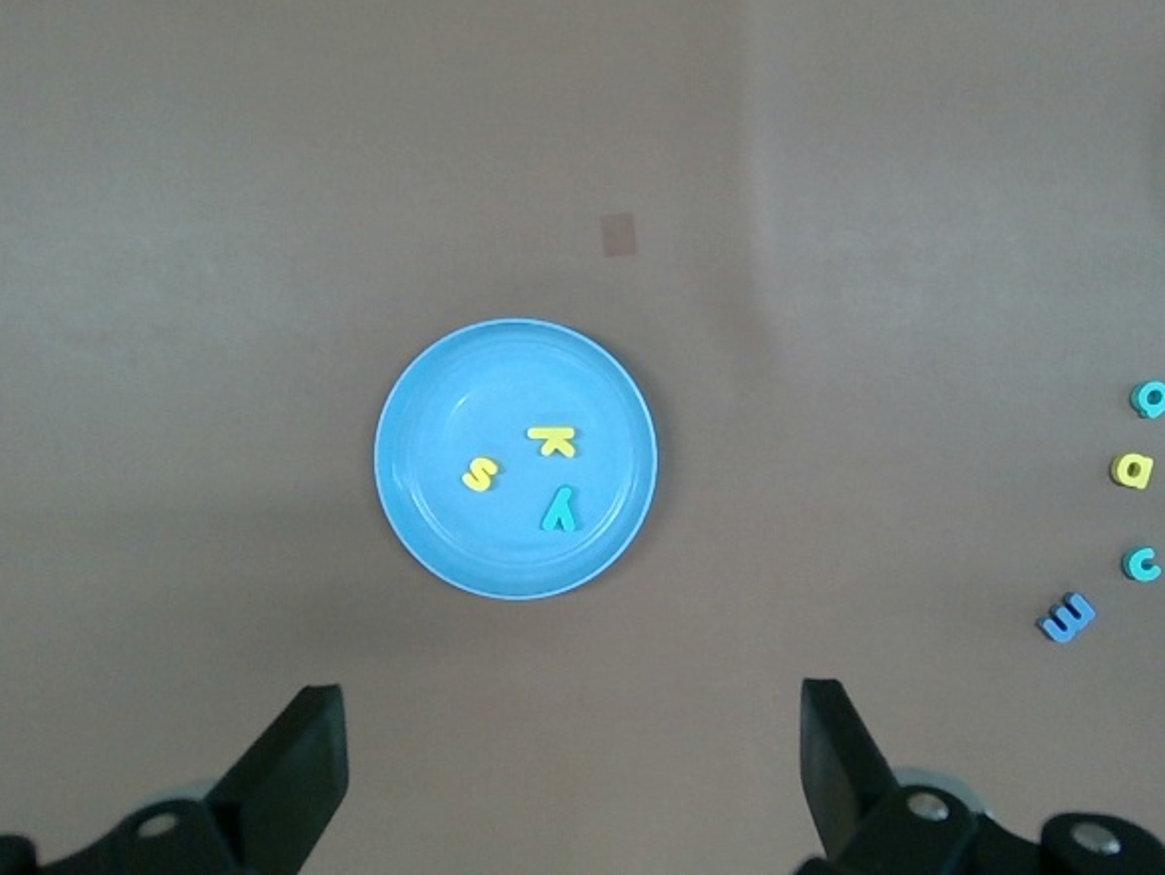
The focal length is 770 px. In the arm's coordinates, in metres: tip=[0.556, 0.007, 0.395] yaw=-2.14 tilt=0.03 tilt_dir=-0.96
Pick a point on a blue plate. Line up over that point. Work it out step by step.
Blue plate: at (431, 519)
Going straight down, the gripper lands at: (606, 457)
Gap right in the picture ≈ -0.128 m
Gap up in the picture ≈ -0.043 m
Picture right, in the arm's axes = (cos(yaw), sin(yaw)) = (cos(-2.14), sin(-2.14)) = (-0.539, -0.842)
Picture up, in the arm's axes = (-sin(yaw), cos(yaw)) = (0.842, -0.539)
Move = gap right × picture right + gap up × picture up = -0.128 × (-0.539, -0.842) + (-0.043) × (0.842, -0.539) = (0.033, 0.131) m
New position = tip + move = (0.556, 0.007) + (0.033, 0.131) = (0.589, 0.138) m
Distance to move = √(0.033² + 0.131²) = 0.135 m
Lined up to begin with (within 0.02 m)? 0.135 ≥ 0.02, so no
